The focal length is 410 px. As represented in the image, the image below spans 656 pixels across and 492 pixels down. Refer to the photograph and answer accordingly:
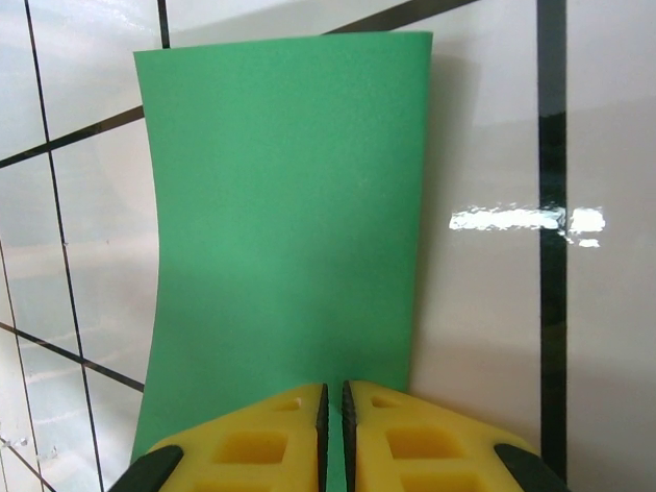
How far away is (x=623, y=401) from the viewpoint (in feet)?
0.203

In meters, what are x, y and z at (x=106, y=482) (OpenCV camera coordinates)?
(-0.108, 0.115, 0.196)

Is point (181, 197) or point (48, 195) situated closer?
point (181, 197)

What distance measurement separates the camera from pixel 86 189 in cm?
16.4

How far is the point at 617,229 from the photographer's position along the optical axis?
6.0cm

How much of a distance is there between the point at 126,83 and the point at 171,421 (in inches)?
4.45

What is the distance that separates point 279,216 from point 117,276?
98 millimetres

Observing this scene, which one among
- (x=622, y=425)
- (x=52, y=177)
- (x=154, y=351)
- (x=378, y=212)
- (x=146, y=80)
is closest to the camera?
(x=622, y=425)

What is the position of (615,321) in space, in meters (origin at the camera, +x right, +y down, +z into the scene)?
(0.043, 0.011, 0.061)

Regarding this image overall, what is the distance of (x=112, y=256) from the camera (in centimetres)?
15.9

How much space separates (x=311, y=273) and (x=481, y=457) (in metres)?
0.050

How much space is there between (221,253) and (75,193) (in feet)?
0.339

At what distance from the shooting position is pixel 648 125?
2.20 inches

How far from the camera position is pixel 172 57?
10.1cm

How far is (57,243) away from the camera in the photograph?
0.192 meters

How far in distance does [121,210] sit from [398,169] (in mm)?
114

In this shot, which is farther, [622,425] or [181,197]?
[181,197]

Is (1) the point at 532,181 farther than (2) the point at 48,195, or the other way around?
(2) the point at 48,195

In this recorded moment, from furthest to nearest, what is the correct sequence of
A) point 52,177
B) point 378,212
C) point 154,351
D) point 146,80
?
point 52,177 → point 154,351 → point 146,80 → point 378,212

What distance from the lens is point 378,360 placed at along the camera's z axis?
3.50 inches

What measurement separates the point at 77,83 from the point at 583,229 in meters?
0.176

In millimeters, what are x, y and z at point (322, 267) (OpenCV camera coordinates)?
(-1, 5, 92)

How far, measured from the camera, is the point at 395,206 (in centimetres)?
8.1
